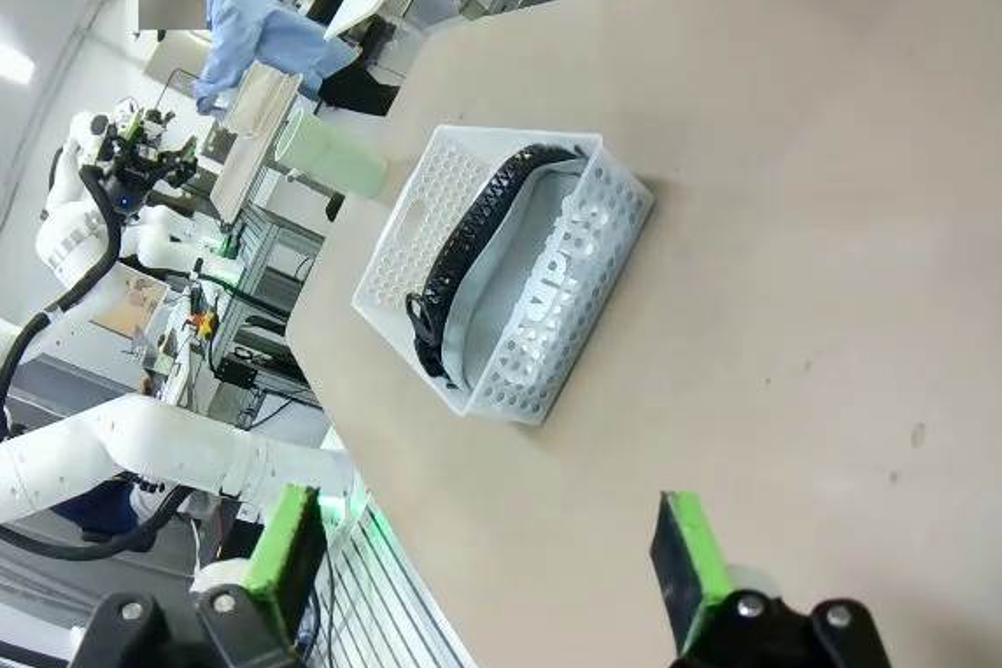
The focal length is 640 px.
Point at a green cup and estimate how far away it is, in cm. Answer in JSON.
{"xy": [314, 149], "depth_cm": 88.8}
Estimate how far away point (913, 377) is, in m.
0.25
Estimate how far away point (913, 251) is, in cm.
26.8
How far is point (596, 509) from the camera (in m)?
0.39
